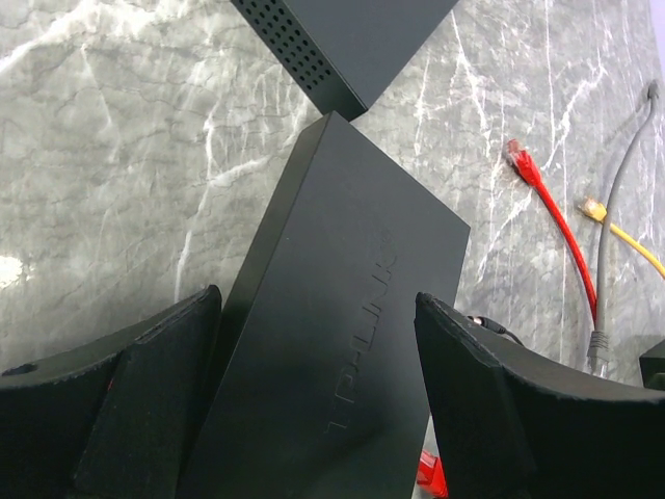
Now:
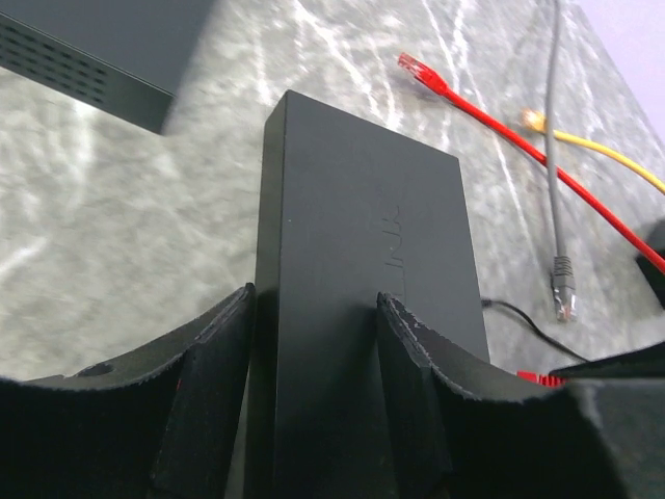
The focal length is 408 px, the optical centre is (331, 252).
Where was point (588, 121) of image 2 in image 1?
[643, 228]
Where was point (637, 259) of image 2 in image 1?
[640, 358]
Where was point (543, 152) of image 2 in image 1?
[598, 238]
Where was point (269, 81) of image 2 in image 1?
[425, 103]
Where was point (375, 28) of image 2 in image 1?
[507, 88]
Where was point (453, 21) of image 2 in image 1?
[566, 103]
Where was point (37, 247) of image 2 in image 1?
[260, 163]
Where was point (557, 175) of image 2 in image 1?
[602, 261]
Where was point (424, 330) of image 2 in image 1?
on the gripper
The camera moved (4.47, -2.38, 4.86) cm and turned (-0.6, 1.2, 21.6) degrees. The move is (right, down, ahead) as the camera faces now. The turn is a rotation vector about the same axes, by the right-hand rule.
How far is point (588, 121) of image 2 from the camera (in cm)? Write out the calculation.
Same point in image 1: (643, 228)
Lens distortion: small
Corrected for the turn = (643, 228) rotated by (0.6, -1.2, -21.6) degrees = (600, 114)
Disparity in x = 600 − 588 = 12 px
Pixels from centre = 600 − 331 = 269 px
Depth = (focal length × move right − pixels from centre × move ahead) ÷ disparity = (408 × 4.47 − 269 × 4.86) ÷ 12 = (1823.76 − 1307.34) ÷ 12 = 516.42 ÷ 12 = 43.0 cm
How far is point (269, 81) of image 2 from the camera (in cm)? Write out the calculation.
Same point in image 1: (425, 103)
Lens distortion: small
Corrected for the turn = (425, 103) rotated by (0.6, -1.2, -21.6) degrees = (354, 76)
Disparity in x = 354 − 269 = 85 px
Pixels from centre = 354 − 331 = 23 px
Depth = (focal length × move right − pixels from centre × move ahead) ÷ disparity = (408 × 4.47 − 23 × 4.86) ÷ 85 = (1823.76 − 111.78) ÷ 85 = 1711.98 ÷ 85 = 20.1 cm
